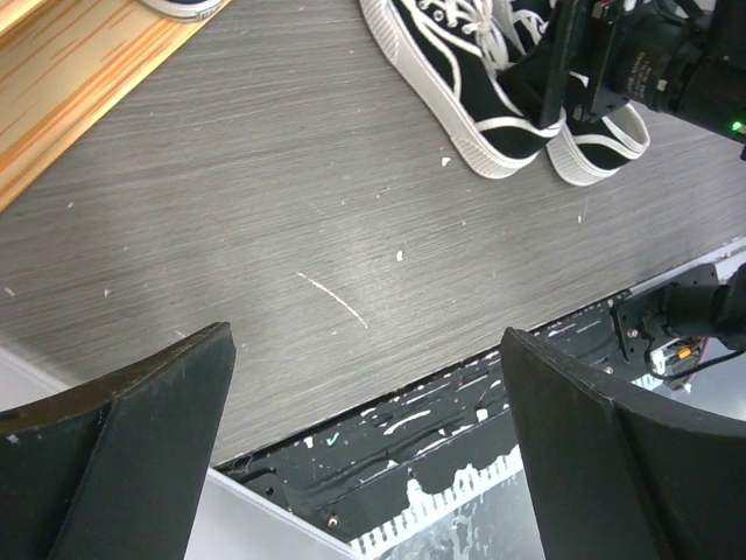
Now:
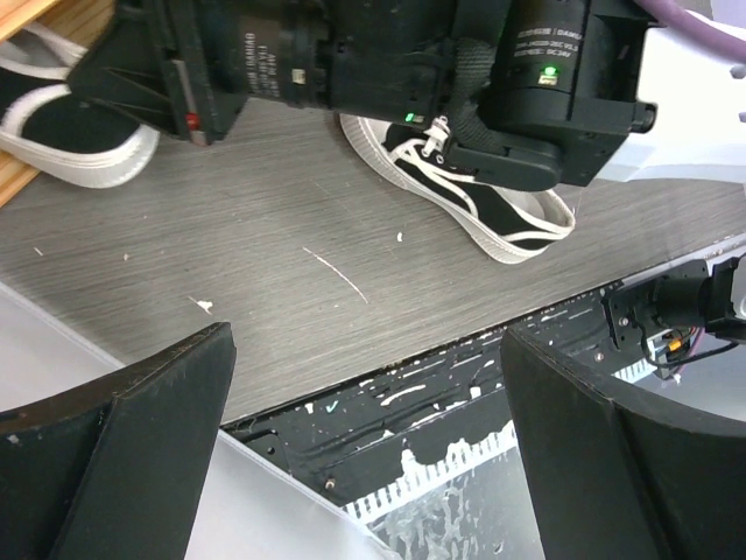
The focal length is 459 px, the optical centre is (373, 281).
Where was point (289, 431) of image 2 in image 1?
[288, 467]
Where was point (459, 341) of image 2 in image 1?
[464, 362]
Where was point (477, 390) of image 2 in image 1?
[484, 412]
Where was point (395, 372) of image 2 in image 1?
[398, 399]
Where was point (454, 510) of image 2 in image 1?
[462, 539]
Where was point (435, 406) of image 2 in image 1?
[440, 432]
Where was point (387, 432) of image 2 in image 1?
[391, 462]
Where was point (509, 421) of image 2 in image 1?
[518, 443]
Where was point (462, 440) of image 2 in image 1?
[469, 466]
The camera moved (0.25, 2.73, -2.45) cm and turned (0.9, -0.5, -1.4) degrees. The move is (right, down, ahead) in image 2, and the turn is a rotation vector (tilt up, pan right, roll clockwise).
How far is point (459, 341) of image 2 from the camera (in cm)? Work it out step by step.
Same point in image 1: (464, 362)
Lens distortion: small
With the camera's turn undone = (464, 362) rotated by (-0.9, 0.5, 1.4) degrees = (466, 372)
Parallax in y = 372 - 341 = 31 px
Pixels from centre = 372 - 281 = 91 px
Depth = (focal length × move down - pixels from centre × move ahead) / parallax = (459 × 2.73 - 91 × (-2.45)) / 31 = (1253.07 - (-222.95)) / 31 = 1476.02 / 31 = 47.6 cm
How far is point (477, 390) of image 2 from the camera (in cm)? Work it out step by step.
Same point in image 1: (484, 412)
Lens distortion: small
With the camera's turn undone = (484, 412) rotated by (-0.9, 0.5, 1.4) degrees = (485, 423)
Parallax in y = 423 - 390 = 33 px
Pixels from centre = 423 - 281 = 142 px
Depth = (focal length × move down - pixels from centre × move ahead) / parallax = (459 × 2.73 - 142 × (-2.45)) / 33 = (1253.07 - (-347.9)) / 33 = 1600.97 / 33 = 48.5 cm
